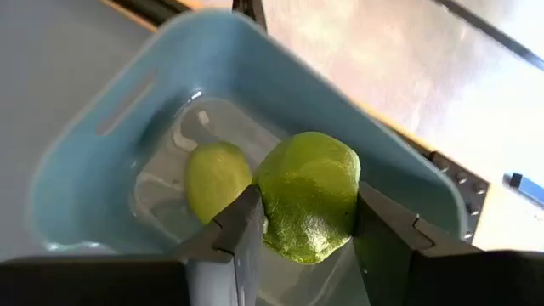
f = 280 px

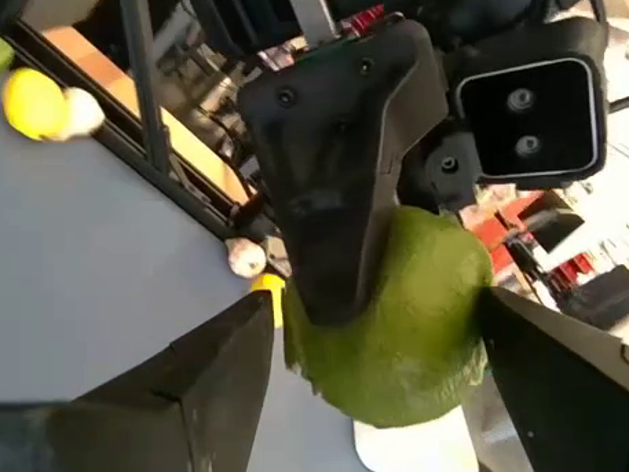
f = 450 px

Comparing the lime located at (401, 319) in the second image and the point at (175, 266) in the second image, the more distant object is the point at (175, 266) in the second image.
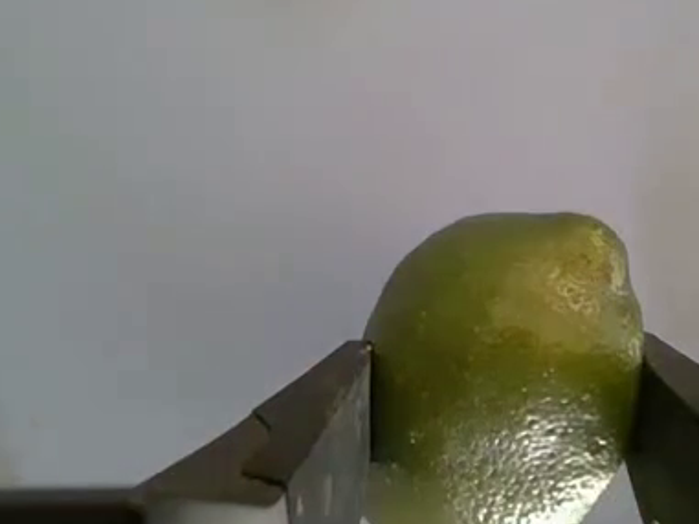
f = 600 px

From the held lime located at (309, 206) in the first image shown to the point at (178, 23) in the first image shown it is 11.3 cm.
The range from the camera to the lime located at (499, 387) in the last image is 8.7 cm.
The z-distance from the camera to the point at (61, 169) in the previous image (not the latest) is 44.3 cm.
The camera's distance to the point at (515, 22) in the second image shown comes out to 18.2 cm.
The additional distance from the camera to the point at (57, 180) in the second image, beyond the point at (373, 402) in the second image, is 33.5 cm.
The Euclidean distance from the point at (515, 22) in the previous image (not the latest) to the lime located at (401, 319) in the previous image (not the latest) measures 15.5 cm.
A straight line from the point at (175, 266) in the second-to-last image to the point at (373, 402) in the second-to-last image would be 42.1 cm long.
